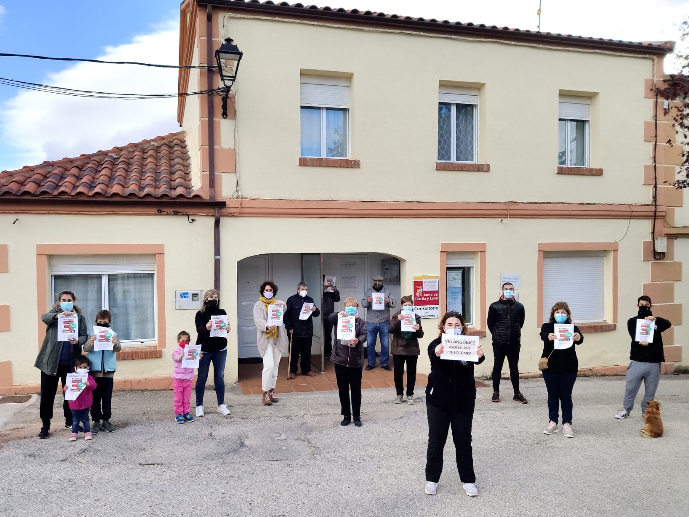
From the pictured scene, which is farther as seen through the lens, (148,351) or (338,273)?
(338,273)

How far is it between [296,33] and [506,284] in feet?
17.9

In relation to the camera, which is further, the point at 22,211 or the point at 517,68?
the point at 517,68

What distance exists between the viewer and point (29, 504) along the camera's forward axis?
477 cm

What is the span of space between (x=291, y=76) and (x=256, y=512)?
7.03 meters

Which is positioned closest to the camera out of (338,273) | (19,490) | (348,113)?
(19,490)

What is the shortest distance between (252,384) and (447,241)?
4.31 m

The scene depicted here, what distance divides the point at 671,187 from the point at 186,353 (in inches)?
396

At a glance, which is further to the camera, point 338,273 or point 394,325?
point 338,273

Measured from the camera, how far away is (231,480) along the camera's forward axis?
536cm

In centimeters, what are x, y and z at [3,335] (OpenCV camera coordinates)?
(-507, 114, 816)

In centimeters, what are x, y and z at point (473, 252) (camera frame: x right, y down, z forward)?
(245, -11, 1042)

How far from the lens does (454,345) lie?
16.0 feet

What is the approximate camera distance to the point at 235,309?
9148 mm

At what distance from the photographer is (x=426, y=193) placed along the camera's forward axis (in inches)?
394

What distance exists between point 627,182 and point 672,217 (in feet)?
4.25

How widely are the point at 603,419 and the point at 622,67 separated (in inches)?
284

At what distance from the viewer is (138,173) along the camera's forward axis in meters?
9.41

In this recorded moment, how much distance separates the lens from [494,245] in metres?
10.3

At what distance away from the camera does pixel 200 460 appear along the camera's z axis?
231 inches

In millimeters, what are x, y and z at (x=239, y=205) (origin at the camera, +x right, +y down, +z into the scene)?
(-1733, -865, 9047)

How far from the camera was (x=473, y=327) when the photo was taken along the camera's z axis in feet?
34.4

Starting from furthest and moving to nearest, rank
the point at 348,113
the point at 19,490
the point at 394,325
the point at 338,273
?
the point at 338,273
the point at 348,113
the point at 394,325
the point at 19,490
